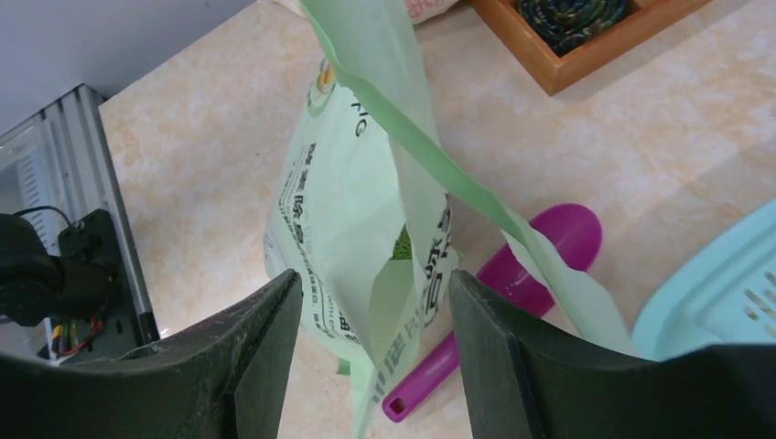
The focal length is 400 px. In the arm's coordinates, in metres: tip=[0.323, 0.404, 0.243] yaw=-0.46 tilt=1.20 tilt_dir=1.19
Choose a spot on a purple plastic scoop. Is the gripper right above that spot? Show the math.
Purple plastic scoop: at (566, 223)
Where the gripper would land: (377, 276)
Offset right in the picture ≈ 0.108 m
Offset up in the picture ≈ 0.067 m
Picture right, in the arm's axes = (cos(yaw), sin(yaw)) = (cos(-0.46), sin(-0.46)) = (0.896, -0.444)
Picture up, in the arm's axes = (-sin(yaw), cos(yaw)) = (0.444, 0.896)
Move = offset right · picture right + offset up · picture up = 0.108 · (0.896, -0.444) + 0.067 · (0.444, 0.896) = (0.127, 0.012) m
New position = tip + move = (0.323, 0.404) + (0.127, 0.012) = (0.450, 0.416) m
Distance to move = √(0.127² + 0.012²) = 0.128 m
Lined up (within 0.02 m)? 0.128 ≥ 0.02, so no
